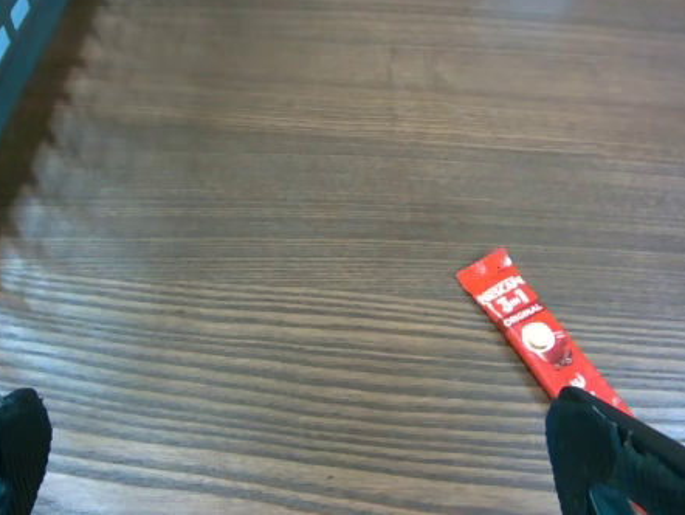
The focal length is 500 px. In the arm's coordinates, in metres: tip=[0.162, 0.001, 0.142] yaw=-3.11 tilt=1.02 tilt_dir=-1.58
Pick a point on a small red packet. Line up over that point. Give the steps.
Small red packet: pixel (563, 368)
Where the gripper would land: (275, 494)
Gap right in the image ≈ 0.148 m
Gap up in the image ≈ 0.058 m
Image right, in the arm's axes = (cos(yaw), sin(yaw)) = (cos(-3.11), sin(-3.11)) = (-1.000, -0.032)
Image up, in the arm's axes = (-sin(yaw), cos(yaw)) = (0.032, -1.000)
Move = gap right · image right + gap up · image up = 0.148 · (-1.000, -0.032) + 0.058 · (0.032, -1.000) = (-0.146, -0.063) m
Target = tip + move = (0.162, 0.001) + (-0.146, -0.063) = (0.016, -0.062) m
Length of the move = √((-0.146)² + (-0.063)²) = 0.159 m
Lined up before the move (within 0.02 m)? 0.159 ≥ 0.02, so no
